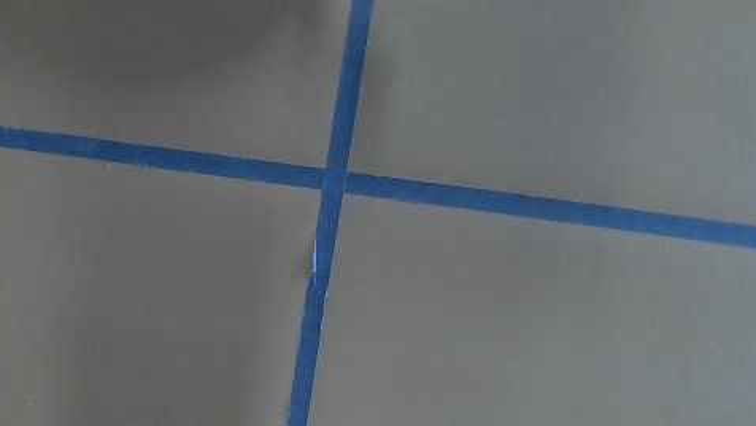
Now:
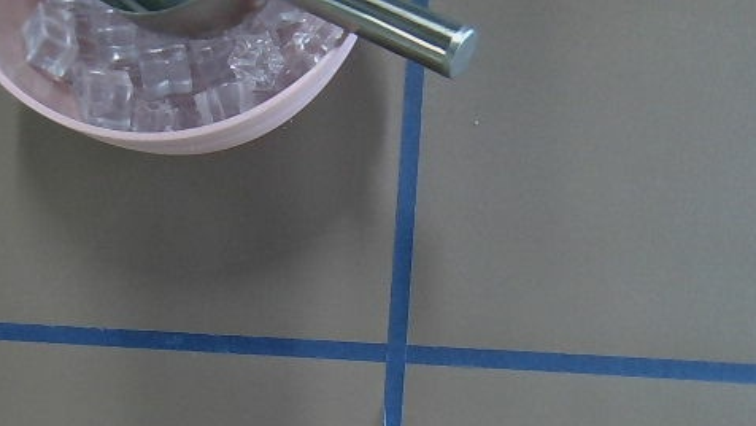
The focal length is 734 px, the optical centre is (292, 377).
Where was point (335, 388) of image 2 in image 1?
[263, 215]
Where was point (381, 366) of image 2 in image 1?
[317, 194]
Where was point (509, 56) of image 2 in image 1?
out of view
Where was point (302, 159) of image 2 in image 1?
out of view
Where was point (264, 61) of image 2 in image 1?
out of view
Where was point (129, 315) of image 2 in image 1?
[38, 114]
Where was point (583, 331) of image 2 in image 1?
[544, 171]
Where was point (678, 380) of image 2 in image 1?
[642, 234]
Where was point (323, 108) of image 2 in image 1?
out of view
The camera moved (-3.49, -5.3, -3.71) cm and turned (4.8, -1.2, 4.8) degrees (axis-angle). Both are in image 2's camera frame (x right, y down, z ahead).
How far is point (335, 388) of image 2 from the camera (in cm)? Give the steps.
In image 1: (263, 215)
Lens distortion: small
Without the rotation = (263, 215) rotated by (-4.8, 1.2, -4.8) degrees = (268, 281)
Disparity in y = 281 - 388 = -107 px
Pixels from centre = 281 - 377 = -96 px
Depth = (focal length * move down - pixels from centre * move ahead) / disparity = (734 * (-5.3) - (-96) * (-3.71)) / (-107) = (-3890.2 - 356.16) / (-107) = -4246.36 / (-107) = 39.7 cm
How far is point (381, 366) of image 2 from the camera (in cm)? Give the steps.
In image 1: (317, 194)
Lens distortion: small
Without the rotation = (317, 194) rotated by (-4.8, 1.2, -4.8) degrees = (319, 256)
Disparity in y = 256 - 366 = -110 px
Pixels from centre = 256 - 377 = -121 px
Depth = (focal length * move down - pixels from centre * move ahead) / disparity = (734 * (-5.3) - (-121) * (-3.71)) / (-110) = (-3890.2 - 448.91) / (-110) = -4339.11 / (-110) = 39.4 cm
